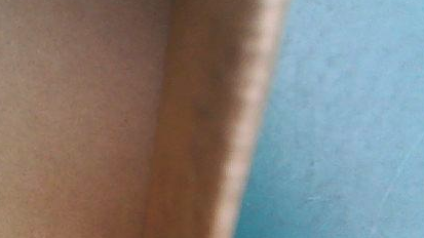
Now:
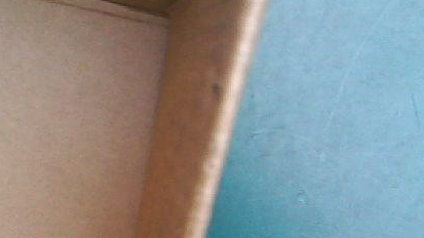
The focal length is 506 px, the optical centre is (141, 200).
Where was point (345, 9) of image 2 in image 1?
out of view
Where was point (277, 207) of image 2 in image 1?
out of view
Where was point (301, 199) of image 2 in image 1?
out of view
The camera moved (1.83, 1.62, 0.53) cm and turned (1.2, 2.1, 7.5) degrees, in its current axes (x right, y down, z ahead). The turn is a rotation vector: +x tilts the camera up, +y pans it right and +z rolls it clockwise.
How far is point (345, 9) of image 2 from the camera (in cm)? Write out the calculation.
In image 1: out of view, so can't triangulate
Depth ~ 17.1 cm
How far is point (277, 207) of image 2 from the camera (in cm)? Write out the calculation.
In image 1: out of view, so can't triangulate
Depth ~ 18.3 cm
